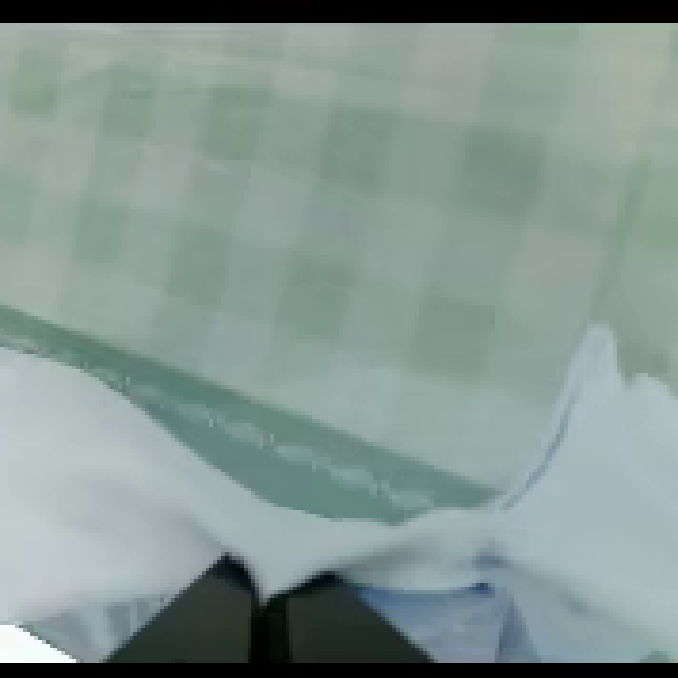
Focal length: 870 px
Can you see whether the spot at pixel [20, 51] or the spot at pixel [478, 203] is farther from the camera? the spot at pixel [20, 51]
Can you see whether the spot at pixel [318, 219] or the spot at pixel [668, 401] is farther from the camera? the spot at pixel [318, 219]
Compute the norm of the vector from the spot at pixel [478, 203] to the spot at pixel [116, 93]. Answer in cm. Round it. approximately 24 centimeters
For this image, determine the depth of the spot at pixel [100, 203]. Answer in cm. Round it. approximately 54 centimeters
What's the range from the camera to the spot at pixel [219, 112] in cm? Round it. approximately 51 centimeters
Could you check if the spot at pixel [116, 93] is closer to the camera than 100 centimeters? yes
